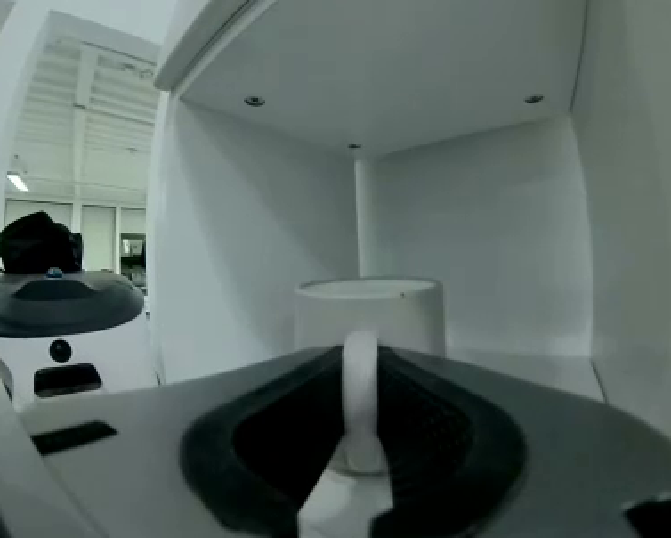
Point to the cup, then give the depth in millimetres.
(x=371, y=303), 131 millimeters
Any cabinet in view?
Yes.
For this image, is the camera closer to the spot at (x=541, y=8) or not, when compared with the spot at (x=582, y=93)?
Yes.
